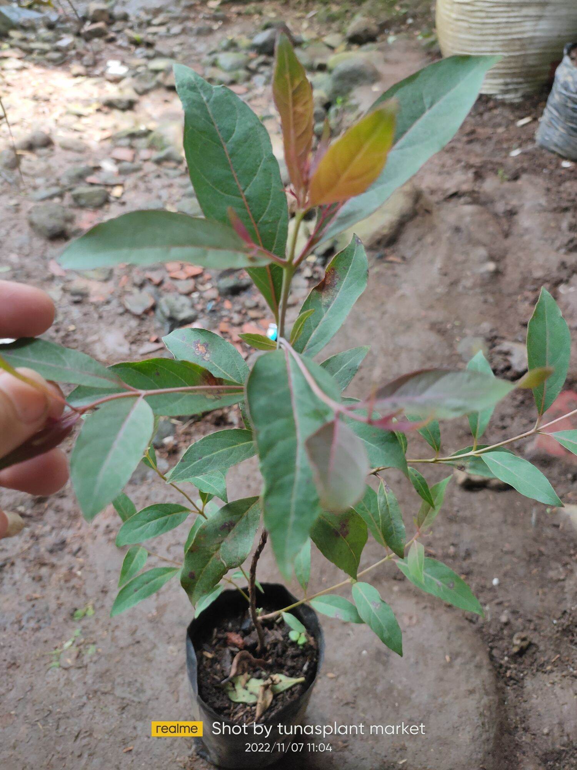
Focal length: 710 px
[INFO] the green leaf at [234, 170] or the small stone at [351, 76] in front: the green leaf
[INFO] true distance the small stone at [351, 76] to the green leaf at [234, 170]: 98.1cm
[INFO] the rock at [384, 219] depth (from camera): 93.3cm
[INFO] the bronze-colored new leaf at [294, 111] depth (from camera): 29.4cm
